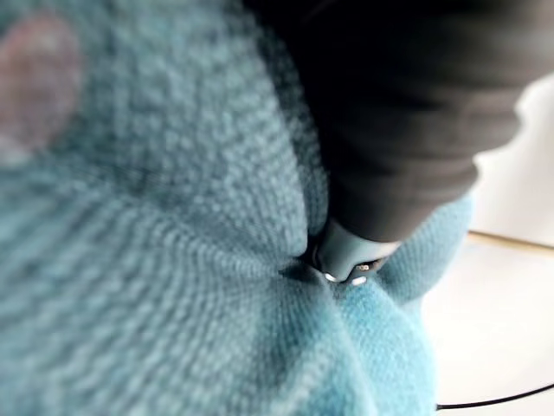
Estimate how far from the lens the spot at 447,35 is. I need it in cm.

4.3 centimeters

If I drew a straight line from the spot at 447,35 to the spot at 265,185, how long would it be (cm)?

4.1 centimeters

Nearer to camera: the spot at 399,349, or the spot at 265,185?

the spot at 265,185

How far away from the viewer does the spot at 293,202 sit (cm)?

6.5 centimeters

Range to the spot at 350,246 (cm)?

7.8 centimeters

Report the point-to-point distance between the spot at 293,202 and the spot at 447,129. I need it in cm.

3.5 centimeters

